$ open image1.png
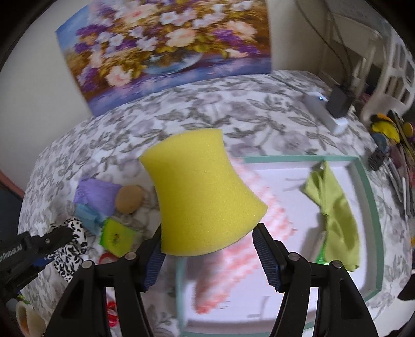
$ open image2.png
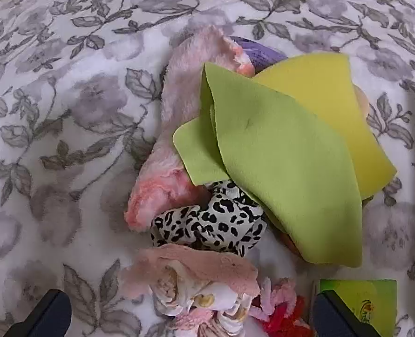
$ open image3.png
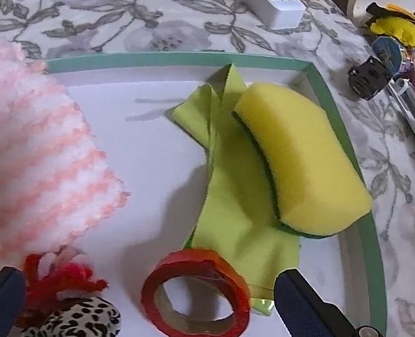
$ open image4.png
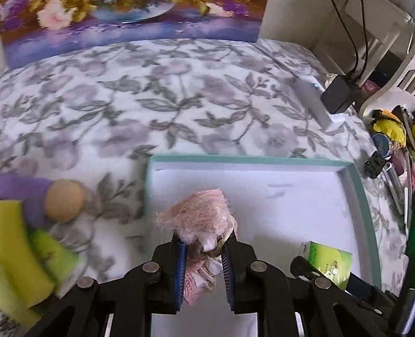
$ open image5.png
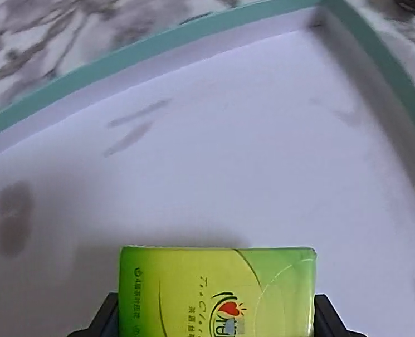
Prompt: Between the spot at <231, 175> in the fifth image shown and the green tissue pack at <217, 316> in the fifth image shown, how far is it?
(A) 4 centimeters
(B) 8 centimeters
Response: (B) 8 centimeters

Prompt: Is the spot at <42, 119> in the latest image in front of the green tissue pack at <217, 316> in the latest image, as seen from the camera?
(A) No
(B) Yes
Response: (A) No

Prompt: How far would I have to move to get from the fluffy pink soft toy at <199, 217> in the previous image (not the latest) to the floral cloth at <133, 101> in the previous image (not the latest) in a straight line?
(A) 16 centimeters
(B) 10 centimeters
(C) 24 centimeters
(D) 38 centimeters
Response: (C) 24 centimeters

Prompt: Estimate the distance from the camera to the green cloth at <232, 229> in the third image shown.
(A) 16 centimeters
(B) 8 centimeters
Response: (A) 16 centimeters

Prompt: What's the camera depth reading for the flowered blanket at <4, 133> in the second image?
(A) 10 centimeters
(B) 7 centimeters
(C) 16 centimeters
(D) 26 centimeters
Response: (D) 26 centimeters

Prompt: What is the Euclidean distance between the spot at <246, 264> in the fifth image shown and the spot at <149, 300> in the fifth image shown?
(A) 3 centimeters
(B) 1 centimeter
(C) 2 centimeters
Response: (A) 3 centimeters

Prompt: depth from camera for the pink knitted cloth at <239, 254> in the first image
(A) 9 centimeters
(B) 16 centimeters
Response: (B) 16 centimeters

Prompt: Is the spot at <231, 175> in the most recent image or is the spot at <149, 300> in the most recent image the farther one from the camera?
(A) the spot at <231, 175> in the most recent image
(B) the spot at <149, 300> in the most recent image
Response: (A) the spot at <231, 175> in the most recent image

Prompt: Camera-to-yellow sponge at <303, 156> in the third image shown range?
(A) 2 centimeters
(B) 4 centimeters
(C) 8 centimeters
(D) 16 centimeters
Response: (D) 16 centimeters

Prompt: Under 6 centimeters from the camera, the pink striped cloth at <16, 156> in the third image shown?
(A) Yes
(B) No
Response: (B) No

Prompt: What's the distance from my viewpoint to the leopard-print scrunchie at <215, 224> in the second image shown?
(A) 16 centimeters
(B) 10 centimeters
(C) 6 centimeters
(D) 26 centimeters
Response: (A) 16 centimeters

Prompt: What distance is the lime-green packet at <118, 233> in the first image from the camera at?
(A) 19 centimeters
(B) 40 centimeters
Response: (A) 19 centimeters

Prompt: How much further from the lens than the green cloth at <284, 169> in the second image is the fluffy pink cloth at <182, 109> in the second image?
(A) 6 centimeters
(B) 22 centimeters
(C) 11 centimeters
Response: (A) 6 centimeters

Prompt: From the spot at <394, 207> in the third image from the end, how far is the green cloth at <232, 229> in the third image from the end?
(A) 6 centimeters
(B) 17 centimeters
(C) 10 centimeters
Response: (B) 17 centimeters

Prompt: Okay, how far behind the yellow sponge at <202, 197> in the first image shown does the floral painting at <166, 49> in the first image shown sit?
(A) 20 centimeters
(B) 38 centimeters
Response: (A) 20 centimeters

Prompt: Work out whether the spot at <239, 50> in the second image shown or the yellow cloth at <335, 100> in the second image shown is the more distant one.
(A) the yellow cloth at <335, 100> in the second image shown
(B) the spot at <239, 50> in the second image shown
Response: (B) the spot at <239, 50> in the second image shown

